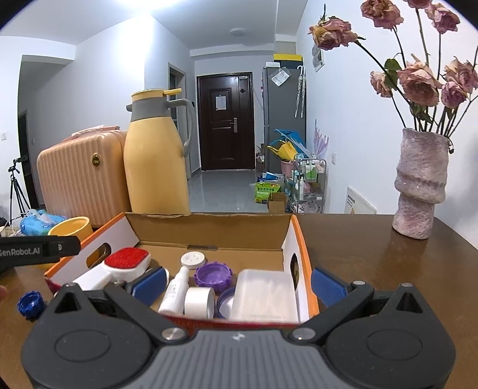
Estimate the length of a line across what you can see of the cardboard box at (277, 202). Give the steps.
Real span: about 18.7 cm
Edges: (267, 202), (286, 202)
Span in the image = 286 - 267 = 19 px
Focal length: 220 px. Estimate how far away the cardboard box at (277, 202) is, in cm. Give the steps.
Depth = focal length * real span / span in the image = 220 * 18.7 / 19 = 216.5 cm
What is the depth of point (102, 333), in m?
0.048
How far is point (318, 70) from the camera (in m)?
1.751
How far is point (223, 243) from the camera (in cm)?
39.8
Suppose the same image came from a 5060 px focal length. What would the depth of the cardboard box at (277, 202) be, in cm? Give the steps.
Depth = focal length * real span / span in the image = 5060 * 18.7 / 19 = 4980.1 cm
